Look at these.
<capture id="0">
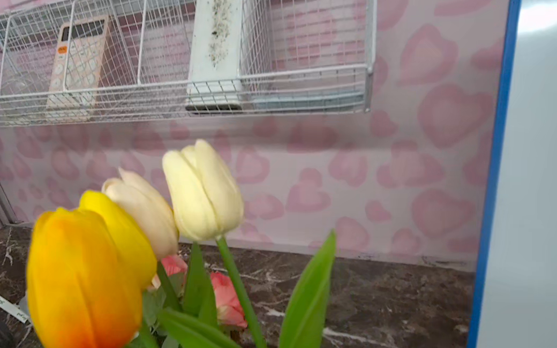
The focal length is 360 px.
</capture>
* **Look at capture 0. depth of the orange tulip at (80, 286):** 8.9 cm.
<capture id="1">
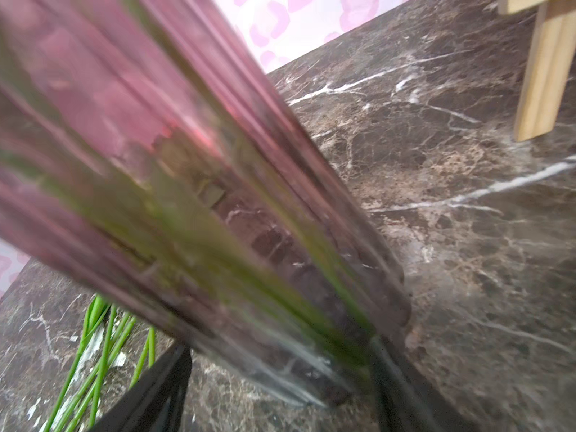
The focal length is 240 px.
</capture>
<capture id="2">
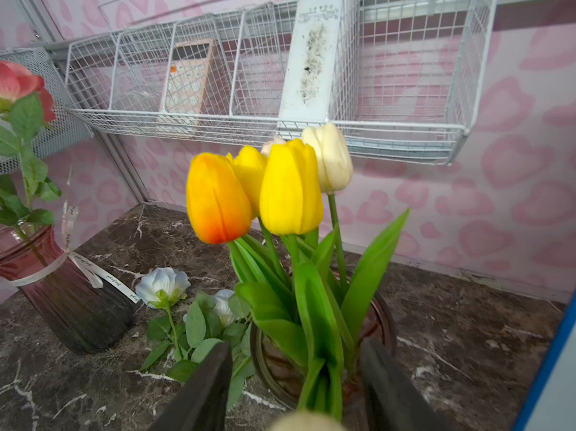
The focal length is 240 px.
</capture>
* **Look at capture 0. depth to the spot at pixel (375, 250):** 60.7 cm.
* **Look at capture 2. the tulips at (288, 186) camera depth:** 11.0 cm.
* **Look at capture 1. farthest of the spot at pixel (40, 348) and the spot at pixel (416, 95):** The spot at pixel (40, 348).
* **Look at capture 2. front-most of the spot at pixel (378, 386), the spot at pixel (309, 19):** The spot at pixel (378, 386).
